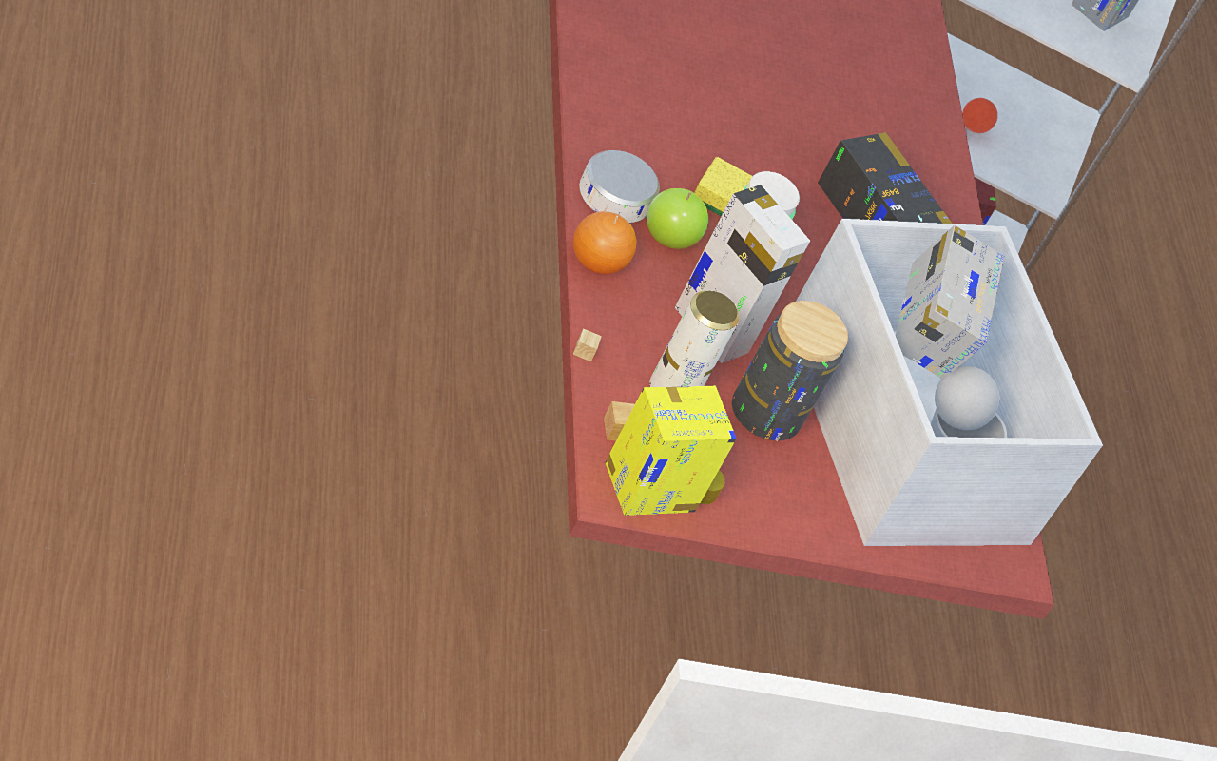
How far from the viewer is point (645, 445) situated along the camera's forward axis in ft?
8.562

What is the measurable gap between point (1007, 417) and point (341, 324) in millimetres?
1370

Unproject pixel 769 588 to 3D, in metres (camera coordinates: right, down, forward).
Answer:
(0.234, 0.302, 3.875)

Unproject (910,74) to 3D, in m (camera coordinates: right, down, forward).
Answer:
(0.372, -0.376, 3.280)

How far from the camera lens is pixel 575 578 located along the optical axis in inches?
148.35

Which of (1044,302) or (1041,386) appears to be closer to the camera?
(1041,386)

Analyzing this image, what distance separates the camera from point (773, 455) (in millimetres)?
2779

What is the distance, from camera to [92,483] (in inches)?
141.79

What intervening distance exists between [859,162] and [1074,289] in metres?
1.607

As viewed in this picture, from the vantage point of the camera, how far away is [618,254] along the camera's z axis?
9.290ft

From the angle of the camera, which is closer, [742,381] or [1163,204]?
[742,381]

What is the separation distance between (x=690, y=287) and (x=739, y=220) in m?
0.122

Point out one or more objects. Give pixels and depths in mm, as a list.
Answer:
- can (697,341): 2699 mm
- box (747,263): 2762 mm

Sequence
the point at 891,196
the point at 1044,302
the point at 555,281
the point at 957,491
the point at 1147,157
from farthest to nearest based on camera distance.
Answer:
1. the point at 1147,157
2. the point at 1044,302
3. the point at 555,281
4. the point at 891,196
5. the point at 957,491

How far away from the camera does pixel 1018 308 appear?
283.1cm

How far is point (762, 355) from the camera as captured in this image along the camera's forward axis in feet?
8.972

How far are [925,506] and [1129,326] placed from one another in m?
1.917

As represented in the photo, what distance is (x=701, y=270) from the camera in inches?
111.11
